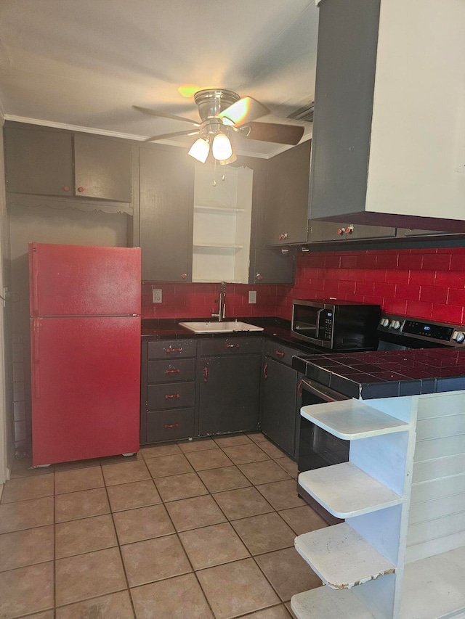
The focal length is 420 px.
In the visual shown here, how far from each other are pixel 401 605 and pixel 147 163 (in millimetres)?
3166

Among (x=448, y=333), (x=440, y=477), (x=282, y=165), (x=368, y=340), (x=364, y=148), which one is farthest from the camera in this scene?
(x=282, y=165)

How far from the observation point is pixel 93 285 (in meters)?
2.85

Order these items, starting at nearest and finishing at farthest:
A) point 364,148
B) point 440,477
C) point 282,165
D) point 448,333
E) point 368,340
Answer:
point 364,148
point 440,477
point 448,333
point 368,340
point 282,165

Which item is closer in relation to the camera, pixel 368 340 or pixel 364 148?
pixel 364 148

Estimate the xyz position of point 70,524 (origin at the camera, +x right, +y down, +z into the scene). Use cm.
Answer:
(-90, 119, 231)

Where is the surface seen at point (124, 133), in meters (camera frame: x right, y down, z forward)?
(-0.84, -1.36, 3.23)

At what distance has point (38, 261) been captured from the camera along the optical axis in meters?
2.69

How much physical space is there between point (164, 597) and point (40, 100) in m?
2.83

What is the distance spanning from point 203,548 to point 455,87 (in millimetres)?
2286

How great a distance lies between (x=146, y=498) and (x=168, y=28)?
2524 millimetres

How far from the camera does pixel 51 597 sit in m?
1.81

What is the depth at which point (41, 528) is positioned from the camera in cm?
227

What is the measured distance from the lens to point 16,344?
124 inches

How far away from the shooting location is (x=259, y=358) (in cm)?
351

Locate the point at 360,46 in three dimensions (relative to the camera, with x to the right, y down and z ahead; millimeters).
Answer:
(390, -806, 1273)

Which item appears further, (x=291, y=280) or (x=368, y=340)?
(x=291, y=280)

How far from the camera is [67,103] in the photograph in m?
2.63

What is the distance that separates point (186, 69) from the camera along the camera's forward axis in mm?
2119

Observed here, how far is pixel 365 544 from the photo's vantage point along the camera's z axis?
5.14ft

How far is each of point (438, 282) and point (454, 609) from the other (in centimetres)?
161

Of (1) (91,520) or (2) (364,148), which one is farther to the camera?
(1) (91,520)

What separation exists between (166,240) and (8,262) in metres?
1.20
